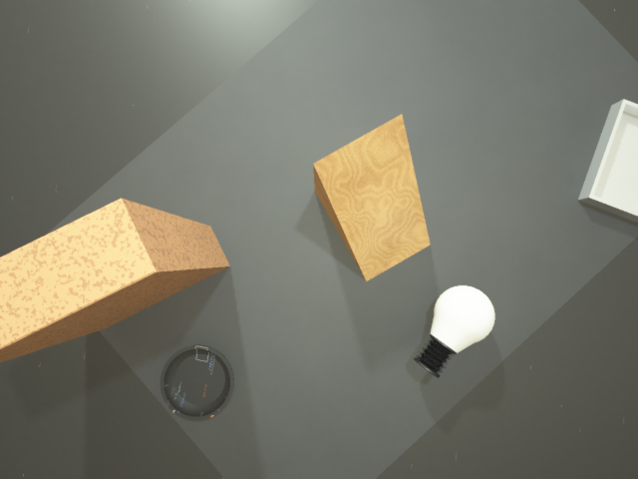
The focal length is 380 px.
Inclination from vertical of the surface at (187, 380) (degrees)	90
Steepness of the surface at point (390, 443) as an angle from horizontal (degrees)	0
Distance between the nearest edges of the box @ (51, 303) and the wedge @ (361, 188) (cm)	10.0
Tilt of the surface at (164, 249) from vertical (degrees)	0
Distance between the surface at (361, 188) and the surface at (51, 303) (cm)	20.0
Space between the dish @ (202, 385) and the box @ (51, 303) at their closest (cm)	4.7
